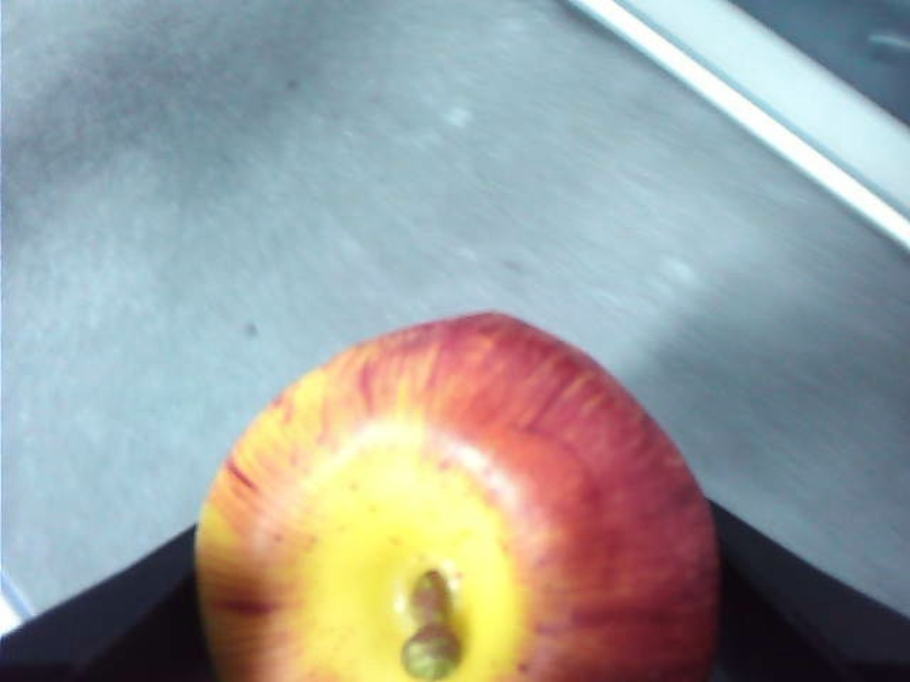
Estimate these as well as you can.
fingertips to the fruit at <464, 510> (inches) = 2.0
